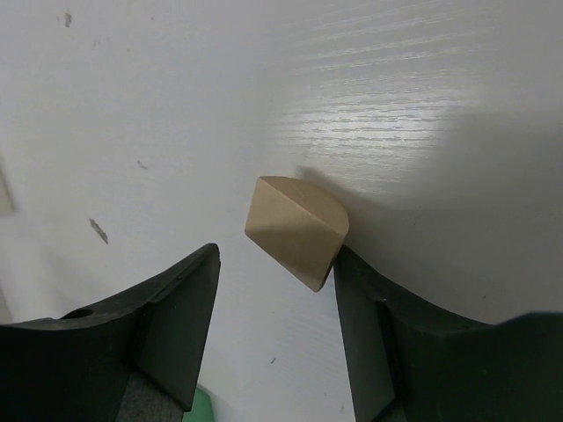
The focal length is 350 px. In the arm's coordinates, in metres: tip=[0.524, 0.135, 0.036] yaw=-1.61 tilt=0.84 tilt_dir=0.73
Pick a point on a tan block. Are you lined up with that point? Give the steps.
Tan block: at (297, 221)
Spot straight below the gripper: (299, 240)
Error right in the image: about 0.018 m
Error up in the image: about 0.021 m
Image right, in the arm's axes = (cos(yaw), sin(yaw)) = (cos(-1.61), sin(-1.61)) = (-0.039, -0.999)
Image up, in the arm's axes = (-sin(yaw), cos(yaw)) = (0.999, -0.039)
Move = error right * image right + error up * image up = 0.018 * (-0.039, -0.999) + 0.021 * (0.999, -0.039) = (0.020, -0.019) m
Goal = tip + move = (0.524, 0.135) + (0.020, -0.019) = (0.544, 0.116) m
Distance to move = sqrt(0.020^2 + (-0.019)^2) = 0.028 m
Lined up (within 0.02 m)? 0.028 >= 0.02, so no
